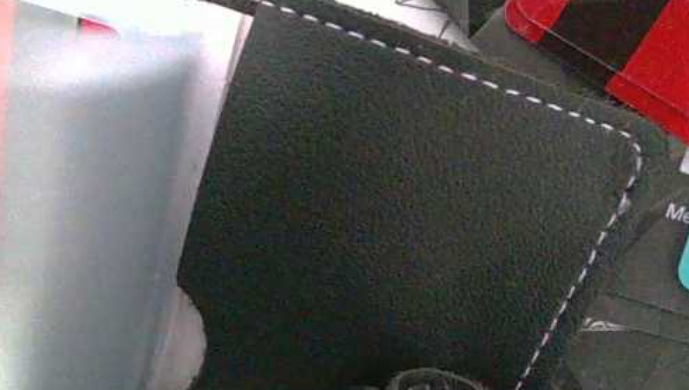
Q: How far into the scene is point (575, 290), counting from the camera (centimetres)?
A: 7.6 centimetres
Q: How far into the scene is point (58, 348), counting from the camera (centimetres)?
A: 10.4 centimetres
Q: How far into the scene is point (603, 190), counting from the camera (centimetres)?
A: 7.2 centimetres
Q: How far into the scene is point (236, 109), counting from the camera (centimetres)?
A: 8.6 centimetres
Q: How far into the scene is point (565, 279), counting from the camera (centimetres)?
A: 7.6 centimetres
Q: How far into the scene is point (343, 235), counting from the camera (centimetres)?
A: 8.5 centimetres
